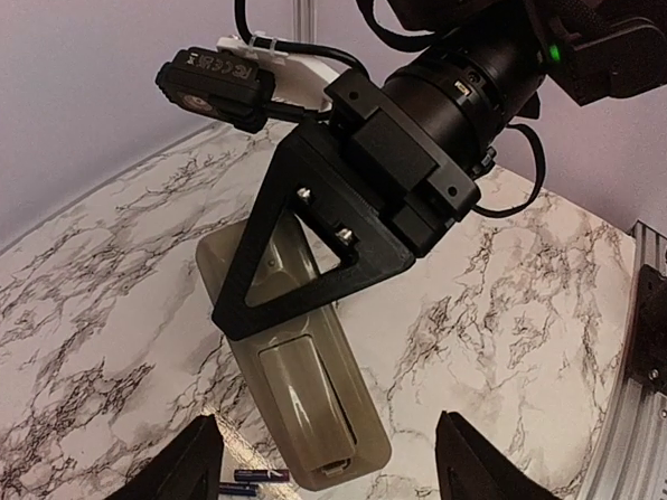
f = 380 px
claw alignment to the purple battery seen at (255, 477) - left: 5cm; down: 18cm
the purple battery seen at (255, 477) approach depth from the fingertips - 9cm
